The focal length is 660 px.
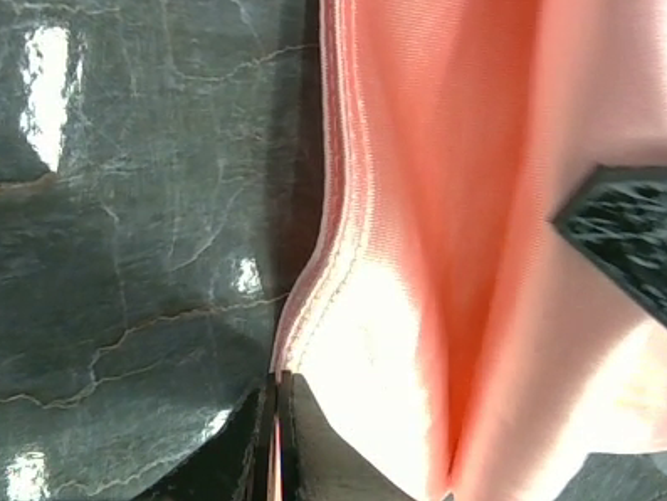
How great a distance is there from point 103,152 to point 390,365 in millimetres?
92

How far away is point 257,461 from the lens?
10.0 cm

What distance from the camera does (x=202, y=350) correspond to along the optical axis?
0.13 meters

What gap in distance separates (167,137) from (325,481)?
0.06m

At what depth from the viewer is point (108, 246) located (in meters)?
0.11

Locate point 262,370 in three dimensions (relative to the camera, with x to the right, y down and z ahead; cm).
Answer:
(-1.6, 2.7, 14.7)

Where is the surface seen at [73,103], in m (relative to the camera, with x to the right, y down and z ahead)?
(-0.040, -0.022, 0.100)

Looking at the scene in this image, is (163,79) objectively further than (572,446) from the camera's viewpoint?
No

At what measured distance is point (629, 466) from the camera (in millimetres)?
347

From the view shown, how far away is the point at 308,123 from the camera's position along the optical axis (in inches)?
5.10

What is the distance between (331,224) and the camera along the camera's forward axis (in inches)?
5.50

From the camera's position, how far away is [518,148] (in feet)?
0.56

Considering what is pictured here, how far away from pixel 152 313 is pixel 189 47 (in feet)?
0.16

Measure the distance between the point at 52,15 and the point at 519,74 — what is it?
107mm

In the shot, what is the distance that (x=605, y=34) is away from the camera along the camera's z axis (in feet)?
0.50

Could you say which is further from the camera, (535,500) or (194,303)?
(535,500)

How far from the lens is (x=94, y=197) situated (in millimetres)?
107

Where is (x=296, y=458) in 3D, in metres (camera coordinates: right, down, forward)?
(-0.006, 0.031, 0.097)

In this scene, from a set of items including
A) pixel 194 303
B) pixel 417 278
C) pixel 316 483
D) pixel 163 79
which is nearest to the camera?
pixel 316 483

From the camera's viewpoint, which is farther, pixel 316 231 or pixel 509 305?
pixel 509 305

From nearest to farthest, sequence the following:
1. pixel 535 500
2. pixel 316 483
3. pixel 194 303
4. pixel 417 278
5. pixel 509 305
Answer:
pixel 316 483
pixel 194 303
pixel 417 278
pixel 509 305
pixel 535 500

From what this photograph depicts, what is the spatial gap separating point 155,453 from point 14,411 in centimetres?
3.5
